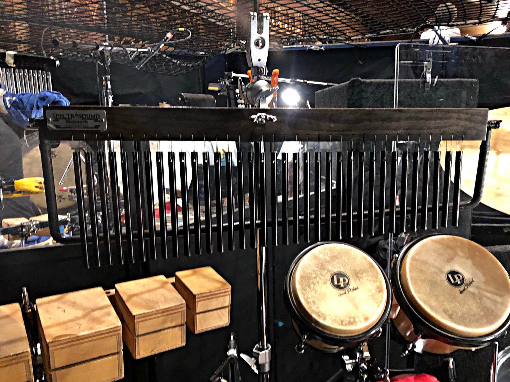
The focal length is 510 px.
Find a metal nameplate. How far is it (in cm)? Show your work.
Pixel: (77, 119)
Edges: (46, 119), (106, 120)
Span in pixels = √((106 - 46)² + (120 - 119)²) = 60 px
Physical span ≈ 8.7 cm
Depth = focal length · physical span / span in pixels = 510 · 8.7 / 60 = 74.0 cm
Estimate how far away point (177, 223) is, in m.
0.840
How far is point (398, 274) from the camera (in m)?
1.018
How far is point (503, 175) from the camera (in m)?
1.134
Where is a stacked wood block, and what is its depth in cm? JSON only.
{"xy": [79, 341], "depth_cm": 83.7}
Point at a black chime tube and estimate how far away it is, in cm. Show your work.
Pixel: (82, 209)
Edges: (74, 151), (90, 266)
Span in pixels = √((90 - 74)² + (266 - 151)²) = 116 px
Physical span ≈ 17.9 cm
Depth = focal length · physical span / span in pixels = 510 · 17.9 / 116 = 78.7 cm
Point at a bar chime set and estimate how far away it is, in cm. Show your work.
Pixel: (263, 193)
Edges: (47, 196), (481, 179)
Span in pixels = √((481 - 47)² + (196 - 179)²) = 434 px
Physical span ≈ 76.1 cm
Depth = focal length · physical span / span in pixels = 510 · 76.1 / 434 = 89.4 cm
